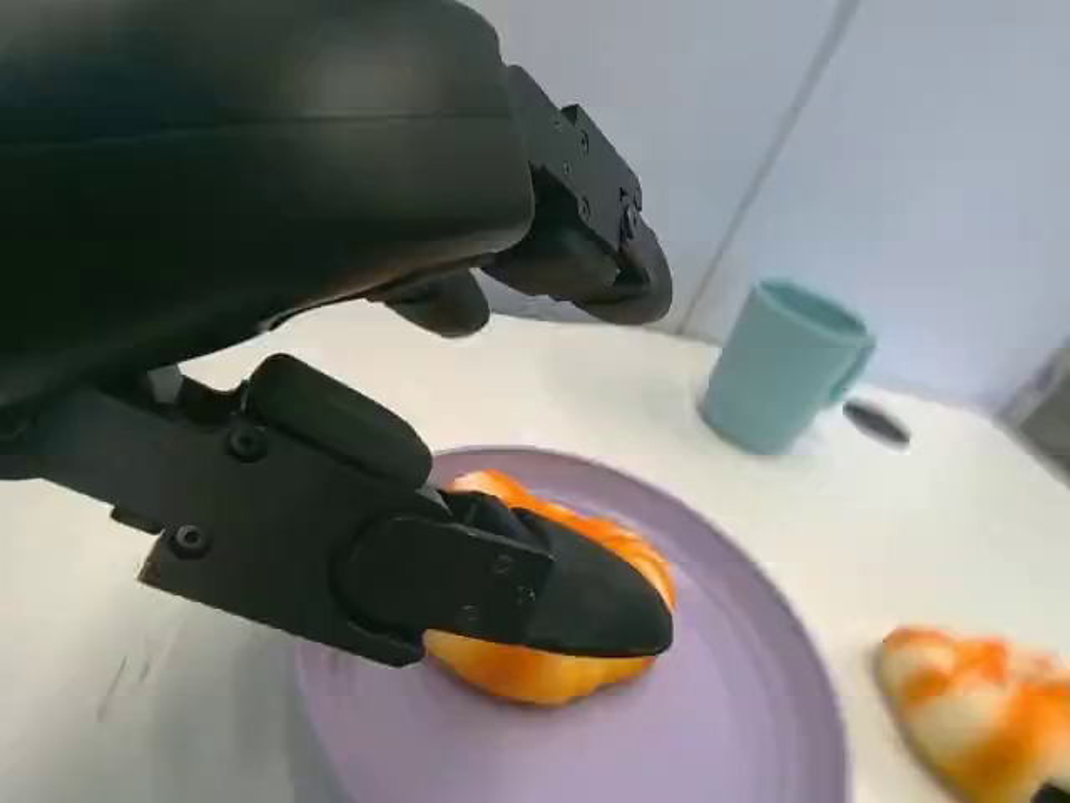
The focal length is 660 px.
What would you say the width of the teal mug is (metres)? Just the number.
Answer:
0.084
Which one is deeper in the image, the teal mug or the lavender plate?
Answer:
teal mug
